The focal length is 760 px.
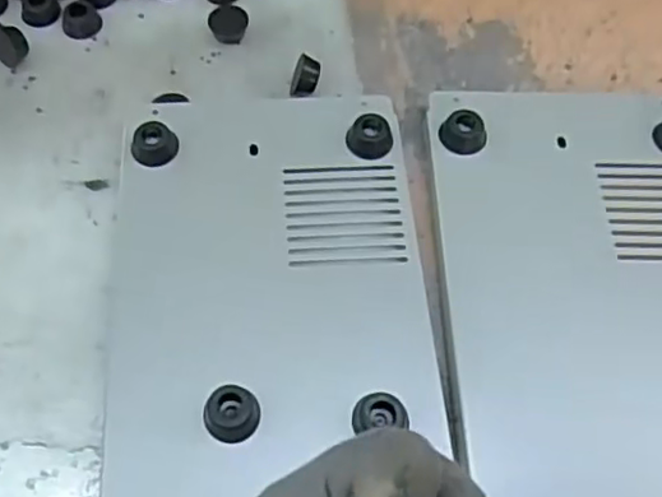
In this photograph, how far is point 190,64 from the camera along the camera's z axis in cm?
45.7

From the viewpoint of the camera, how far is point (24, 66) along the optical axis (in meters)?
0.45

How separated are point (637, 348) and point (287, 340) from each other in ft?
0.54

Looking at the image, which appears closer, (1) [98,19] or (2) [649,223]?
(2) [649,223]

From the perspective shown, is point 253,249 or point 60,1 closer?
point 253,249

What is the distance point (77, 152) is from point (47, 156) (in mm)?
17

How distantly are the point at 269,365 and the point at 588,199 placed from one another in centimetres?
19.1

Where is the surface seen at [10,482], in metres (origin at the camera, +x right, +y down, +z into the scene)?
(-0.147, 0.107, 0.347)

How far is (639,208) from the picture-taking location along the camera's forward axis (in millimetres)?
413

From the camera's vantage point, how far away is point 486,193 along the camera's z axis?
414mm

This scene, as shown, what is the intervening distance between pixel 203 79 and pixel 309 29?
0.08 m

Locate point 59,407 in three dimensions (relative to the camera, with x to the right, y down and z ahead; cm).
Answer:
(-13.0, 7.6, 36.3)

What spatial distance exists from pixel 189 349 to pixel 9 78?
0.704ft

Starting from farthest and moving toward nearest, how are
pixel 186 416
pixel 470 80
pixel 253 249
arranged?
pixel 470 80 > pixel 253 249 > pixel 186 416

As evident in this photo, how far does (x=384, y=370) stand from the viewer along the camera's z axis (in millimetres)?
367

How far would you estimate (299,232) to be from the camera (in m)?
0.40

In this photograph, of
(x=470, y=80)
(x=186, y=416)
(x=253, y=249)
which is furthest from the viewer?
(x=470, y=80)

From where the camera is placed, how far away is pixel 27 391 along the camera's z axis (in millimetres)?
366

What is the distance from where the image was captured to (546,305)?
38.5 centimetres

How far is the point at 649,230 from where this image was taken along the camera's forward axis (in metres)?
0.41

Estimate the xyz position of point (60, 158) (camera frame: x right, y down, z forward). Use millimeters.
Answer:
(-156, -51, 426)

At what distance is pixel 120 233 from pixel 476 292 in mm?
186
